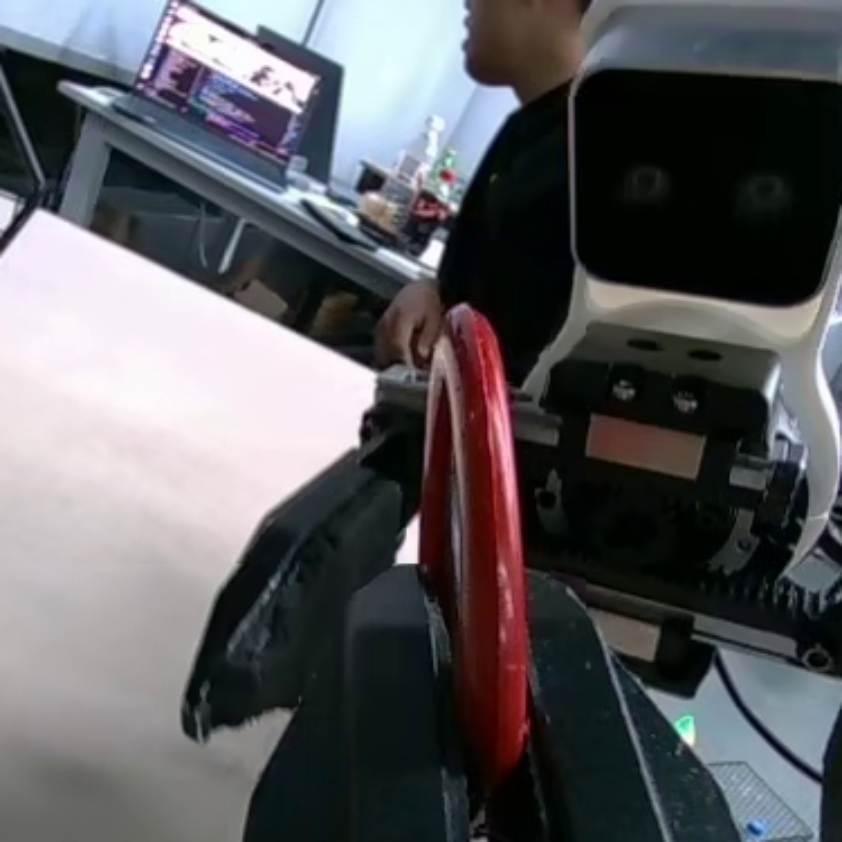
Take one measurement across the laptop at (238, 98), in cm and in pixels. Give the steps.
Real size ≈ 28.2 cm
Edges: (146, 51), (302, 131)
Apparent size = sqrt((302 - 146)^2 + (131 - 51)^2) = 175 px
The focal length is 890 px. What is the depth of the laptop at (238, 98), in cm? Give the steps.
Depth = focal length * real size / apparent size = 890 * 28.2 / 175 = 143.4 cm
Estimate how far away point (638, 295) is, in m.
0.135
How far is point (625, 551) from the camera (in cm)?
15.4
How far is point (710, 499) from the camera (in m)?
0.140
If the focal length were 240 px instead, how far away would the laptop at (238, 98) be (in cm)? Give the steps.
Depth = focal length * real size / apparent size = 240 * 28.2 / 175 = 38.7 cm
